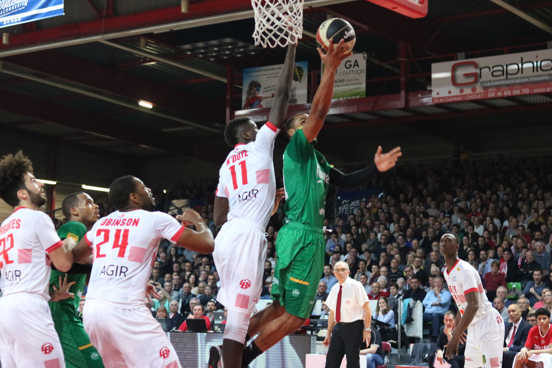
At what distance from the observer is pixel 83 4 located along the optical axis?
16000 millimetres

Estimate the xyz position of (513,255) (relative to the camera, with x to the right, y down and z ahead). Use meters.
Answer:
(5.53, 1.66, 16.17)

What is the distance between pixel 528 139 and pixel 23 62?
53.6 ft

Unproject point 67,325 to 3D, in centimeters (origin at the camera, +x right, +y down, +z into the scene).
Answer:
(-186, 127, 621)

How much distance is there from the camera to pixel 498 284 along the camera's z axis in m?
15.4

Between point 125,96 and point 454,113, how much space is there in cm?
985

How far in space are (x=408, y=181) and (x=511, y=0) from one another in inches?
289

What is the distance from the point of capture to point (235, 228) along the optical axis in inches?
235

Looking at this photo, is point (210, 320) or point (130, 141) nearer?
point (210, 320)

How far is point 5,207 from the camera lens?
96.7ft

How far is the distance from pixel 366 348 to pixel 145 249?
904 cm

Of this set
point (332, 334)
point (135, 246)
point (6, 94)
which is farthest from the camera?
point (6, 94)

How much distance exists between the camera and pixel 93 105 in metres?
26.0

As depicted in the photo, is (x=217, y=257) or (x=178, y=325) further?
(x=178, y=325)

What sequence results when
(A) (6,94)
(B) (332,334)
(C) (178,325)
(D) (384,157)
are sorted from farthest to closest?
(A) (6,94), (C) (178,325), (B) (332,334), (D) (384,157)

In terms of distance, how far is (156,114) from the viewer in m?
25.5

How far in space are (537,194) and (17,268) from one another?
608 inches

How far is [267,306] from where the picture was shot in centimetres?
630

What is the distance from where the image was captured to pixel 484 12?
17.2m

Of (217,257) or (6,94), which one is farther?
(6,94)

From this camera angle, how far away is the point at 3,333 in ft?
18.0

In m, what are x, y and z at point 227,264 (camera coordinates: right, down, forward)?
(-0.41, 0.69, 5.90)

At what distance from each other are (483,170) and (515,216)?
2.74 meters
